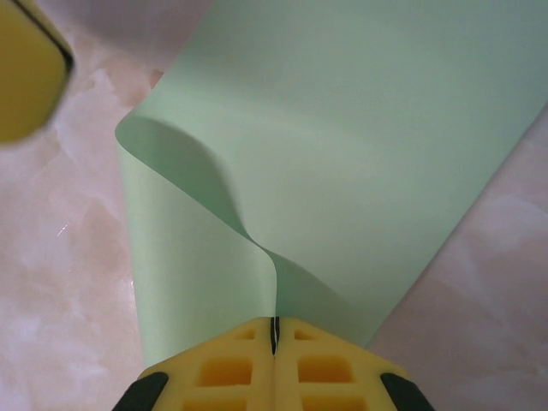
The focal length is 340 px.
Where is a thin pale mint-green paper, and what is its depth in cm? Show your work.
Location: (314, 143)
Edges: (124, 182), (486, 182)
Size in the image = 486 - 124 = 362 px
Physical size: about 10.7 cm
Depth = focal length * physical size / size in the image = 340 * 10.7 / 362 = 10.0 cm
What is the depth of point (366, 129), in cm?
9.3
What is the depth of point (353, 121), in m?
0.094
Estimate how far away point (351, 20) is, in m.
0.096
